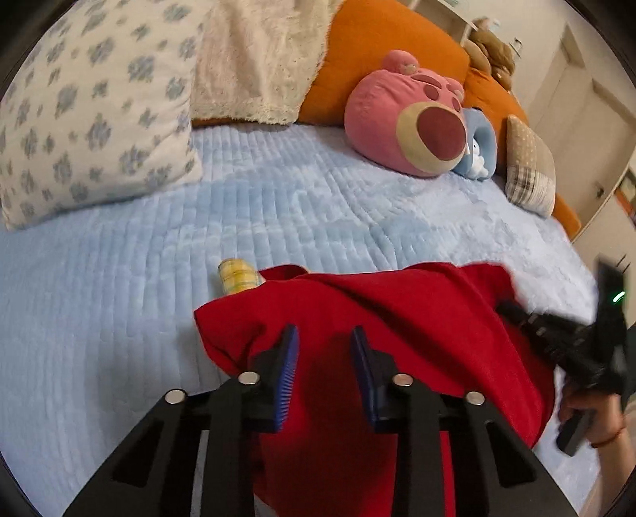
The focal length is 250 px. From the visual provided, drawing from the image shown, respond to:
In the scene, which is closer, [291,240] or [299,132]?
[291,240]

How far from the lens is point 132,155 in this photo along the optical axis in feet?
0.645

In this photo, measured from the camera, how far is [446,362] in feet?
0.414

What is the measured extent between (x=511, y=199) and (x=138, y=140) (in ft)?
3.517

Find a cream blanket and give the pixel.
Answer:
[258, 60]

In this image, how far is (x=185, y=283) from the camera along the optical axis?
0.203 m

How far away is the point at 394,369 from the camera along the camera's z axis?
86 millimetres

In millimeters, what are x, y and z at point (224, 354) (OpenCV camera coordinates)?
(-53, 44, 123)

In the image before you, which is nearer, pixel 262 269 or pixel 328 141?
pixel 262 269

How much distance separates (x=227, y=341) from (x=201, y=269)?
0.406 feet

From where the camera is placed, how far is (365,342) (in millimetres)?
104

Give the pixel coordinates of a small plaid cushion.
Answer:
(531, 167)

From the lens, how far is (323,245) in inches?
10.92

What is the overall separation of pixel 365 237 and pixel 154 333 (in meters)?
0.260

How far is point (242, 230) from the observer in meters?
0.259

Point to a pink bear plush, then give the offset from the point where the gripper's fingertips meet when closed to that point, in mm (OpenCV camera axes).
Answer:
[410,123], offset (167, -313, 239)

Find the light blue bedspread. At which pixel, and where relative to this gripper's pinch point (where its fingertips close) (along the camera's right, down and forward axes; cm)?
[278,199], offset (-5.4, -13.3, 17.7)

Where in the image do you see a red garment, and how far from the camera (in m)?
(398, 318), 0.139 m

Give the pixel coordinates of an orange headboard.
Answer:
(378, 40)

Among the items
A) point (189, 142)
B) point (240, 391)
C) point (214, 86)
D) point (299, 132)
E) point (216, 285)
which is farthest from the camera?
point (299, 132)

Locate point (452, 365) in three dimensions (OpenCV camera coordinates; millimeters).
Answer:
(80, 55, 125)

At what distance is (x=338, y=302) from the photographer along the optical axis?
14.5 centimetres

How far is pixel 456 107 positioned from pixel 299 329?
0.557 meters
